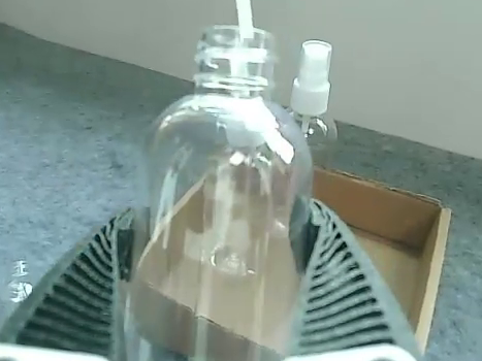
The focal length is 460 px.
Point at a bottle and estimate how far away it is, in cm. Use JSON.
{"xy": [228, 171], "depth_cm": 12.5}
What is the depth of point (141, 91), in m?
0.534
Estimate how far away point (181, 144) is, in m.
0.130
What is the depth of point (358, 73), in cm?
47.4
